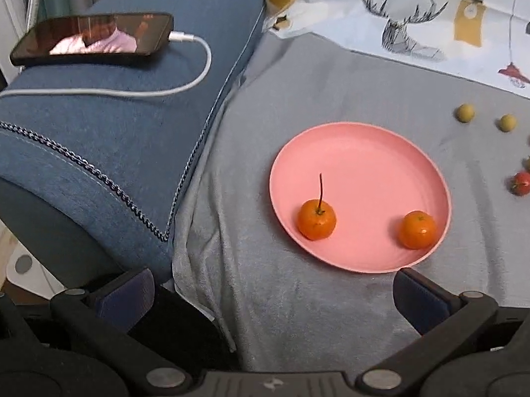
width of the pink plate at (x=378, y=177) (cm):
20.1
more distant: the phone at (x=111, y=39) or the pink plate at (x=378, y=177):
pink plate
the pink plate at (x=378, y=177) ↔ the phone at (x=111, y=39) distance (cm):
32.2
